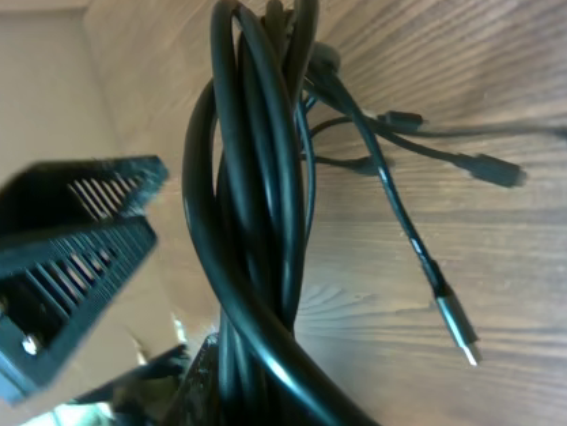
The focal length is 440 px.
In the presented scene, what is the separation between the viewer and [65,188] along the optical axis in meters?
0.240

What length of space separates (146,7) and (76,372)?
0.732 metres

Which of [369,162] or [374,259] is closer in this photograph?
[369,162]

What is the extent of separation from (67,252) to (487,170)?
0.964 feet

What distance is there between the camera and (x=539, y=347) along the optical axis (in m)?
0.353

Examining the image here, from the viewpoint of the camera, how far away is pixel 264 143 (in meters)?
0.079

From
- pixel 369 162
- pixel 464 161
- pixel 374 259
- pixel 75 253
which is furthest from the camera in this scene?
pixel 374 259

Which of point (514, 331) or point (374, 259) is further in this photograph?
point (374, 259)

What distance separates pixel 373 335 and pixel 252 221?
457 mm

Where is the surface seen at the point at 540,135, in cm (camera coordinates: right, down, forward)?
(17.0, -5.2, 29.9)

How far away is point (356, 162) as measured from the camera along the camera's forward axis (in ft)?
1.418

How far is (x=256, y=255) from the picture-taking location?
0.076 metres

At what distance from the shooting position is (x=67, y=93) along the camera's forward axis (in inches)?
35.62

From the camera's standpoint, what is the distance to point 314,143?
46.9 centimetres

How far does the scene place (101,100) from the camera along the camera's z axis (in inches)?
37.19

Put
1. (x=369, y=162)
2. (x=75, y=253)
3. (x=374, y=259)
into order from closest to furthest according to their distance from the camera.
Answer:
(x=75, y=253)
(x=369, y=162)
(x=374, y=259)

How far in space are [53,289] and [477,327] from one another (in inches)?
13.62

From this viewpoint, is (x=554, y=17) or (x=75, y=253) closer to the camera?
(x=75, y=253)

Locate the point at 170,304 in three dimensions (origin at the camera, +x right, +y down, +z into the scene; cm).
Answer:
(-26.5, 21.3, 103.1)

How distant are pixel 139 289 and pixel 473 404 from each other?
76.4 centimetres

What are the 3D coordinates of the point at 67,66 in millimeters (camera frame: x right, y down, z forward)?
(-461, -313, 905)

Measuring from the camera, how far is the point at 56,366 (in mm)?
174

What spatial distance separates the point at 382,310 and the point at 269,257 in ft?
1.383
